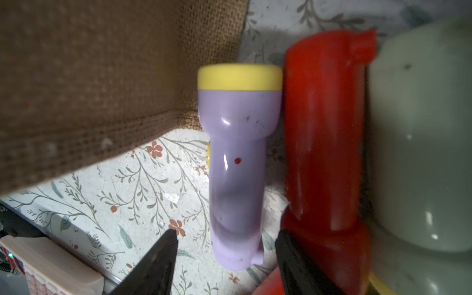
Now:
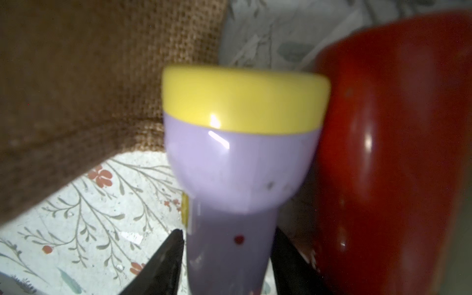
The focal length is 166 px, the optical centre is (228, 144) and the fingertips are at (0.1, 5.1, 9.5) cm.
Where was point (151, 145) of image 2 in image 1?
[193, 125]
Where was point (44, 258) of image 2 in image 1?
[110, 216]
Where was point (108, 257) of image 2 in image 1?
[153, 215]
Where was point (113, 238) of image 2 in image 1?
[159, 198]
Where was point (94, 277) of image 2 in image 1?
[142, 233]
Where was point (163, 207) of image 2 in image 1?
[195, 172]
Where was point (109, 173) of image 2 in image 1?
[160, 147]
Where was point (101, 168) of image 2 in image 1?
[156, 144]
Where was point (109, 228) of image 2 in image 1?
[156, 190]
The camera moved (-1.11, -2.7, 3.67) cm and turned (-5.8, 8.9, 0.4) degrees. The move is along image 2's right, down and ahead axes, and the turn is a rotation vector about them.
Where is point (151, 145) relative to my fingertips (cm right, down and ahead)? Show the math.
Same point in image 1: (193, 125)
Lens distortion: small
With the camera's turn undone = (193, 125) rotated by (5.8, -8.9, -0.4) degrees = (164, 107)
Parallax in y = 107 - 145 = -38 px
Pixels from centre = 107 - 144 = -37 px
Depth = (focal length * move down - pixels from centre * move ahead) / parallax = (166 * (-2.7) - (-37) * 3.67) / (-38) = (-448.2 - (-135.79)) / (-38) = -312.41 / (-38) = 8.2 cm
Right of the camera = (x - centre x) * depth / focal length = (151 - 228) * 8.2 / 166 = -3.8 cm
Down from the camera = (y - centre y) * depth / focal length = (145 - 144) * 8.2 / 166 = 0.0 cm
Offset = (right, down, depth) - fingertips = (-3.8, 0.0, 8.2) - (0.1, 5.1, 9.5) = (-3.9, -5.1, -1.3) cm
Would the fingertips close on that exact spot? no
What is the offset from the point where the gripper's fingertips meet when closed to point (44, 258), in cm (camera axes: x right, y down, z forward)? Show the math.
Same point in image 1: (110, 216)
Lens distortion: small
With the camera's turn undone = (110, 216) rotated by (5.8, -8.9, -0.4) degrees = (73, 206)
Parallax in y = 206 - 258 = -52 px
Pixels from centre = 206 - 144 = 62 px
Depth = (focal length * move down - pixels from centre * move ahead) / parallax = (166 * (-2.7) - 62 * 3.67) / (-52) = (-448.2 - 227.54) / (-52) = -675.74 / (-52) = 13.0 cm
Right of the camera ~ -14.5 cm
Down from the camera ~ 8.4 cm
Offset = (right, down, depth) - fingertips = (-14.5, 8.4, 13.0) - (0.1, 5.1, 9.5) = (-14.6, 3.3, 3.5) cm
Would the fingertips close on that exact spot? no
